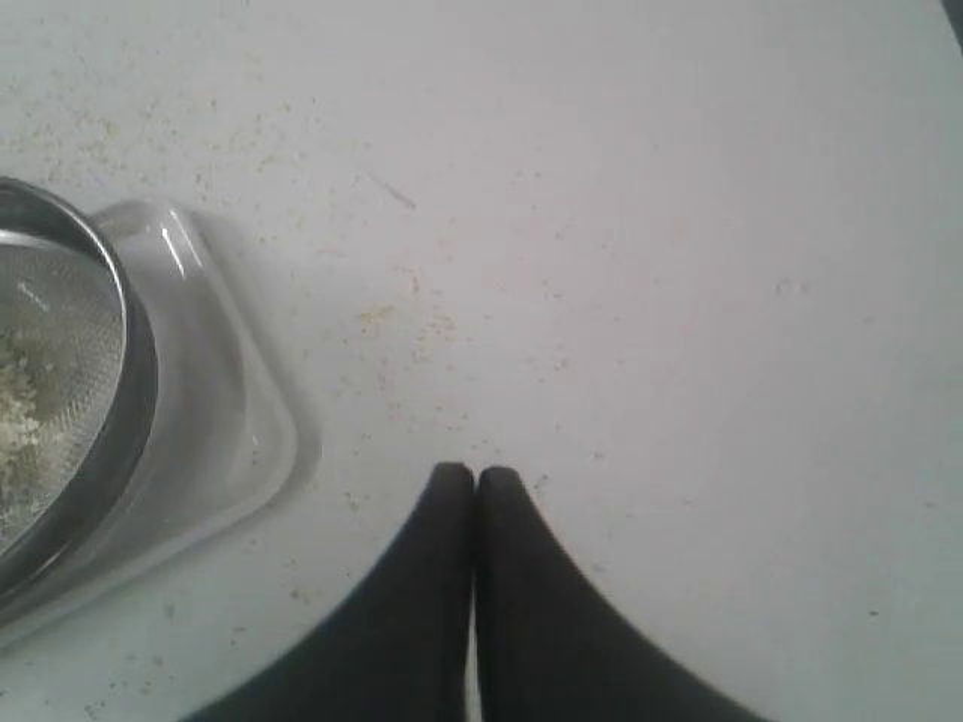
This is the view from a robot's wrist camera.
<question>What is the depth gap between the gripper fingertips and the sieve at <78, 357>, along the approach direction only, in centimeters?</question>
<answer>around 22.6 cm</answer>
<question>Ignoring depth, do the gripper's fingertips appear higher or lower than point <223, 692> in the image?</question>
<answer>higher</answer>
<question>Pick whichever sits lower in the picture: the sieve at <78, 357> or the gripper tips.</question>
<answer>the gripper tips</answer>
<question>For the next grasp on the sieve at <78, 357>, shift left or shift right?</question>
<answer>left</answer>
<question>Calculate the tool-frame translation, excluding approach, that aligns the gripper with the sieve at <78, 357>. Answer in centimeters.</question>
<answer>left: 18.5 cm; down: 6.3 cm</answer>
